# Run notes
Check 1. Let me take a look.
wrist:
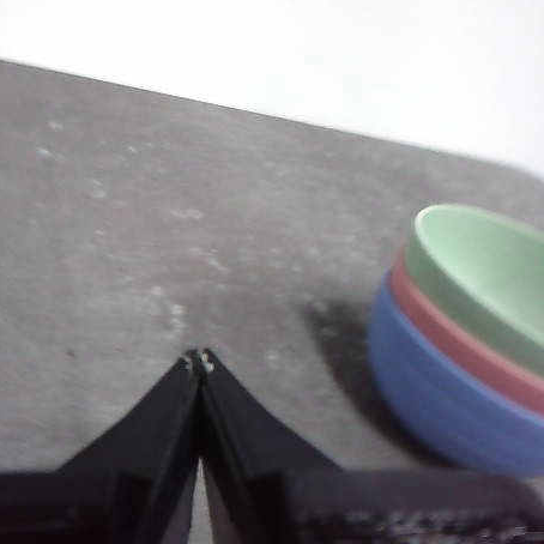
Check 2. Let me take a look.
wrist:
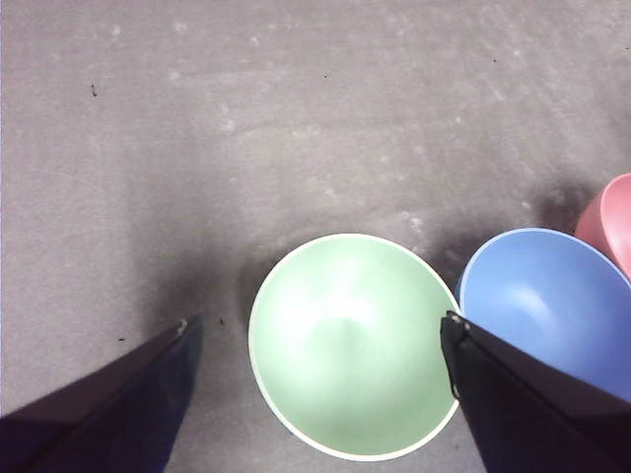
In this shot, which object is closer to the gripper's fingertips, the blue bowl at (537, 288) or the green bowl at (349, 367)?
green bowl

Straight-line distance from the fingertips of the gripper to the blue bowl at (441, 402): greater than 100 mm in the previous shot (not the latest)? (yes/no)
Yes.

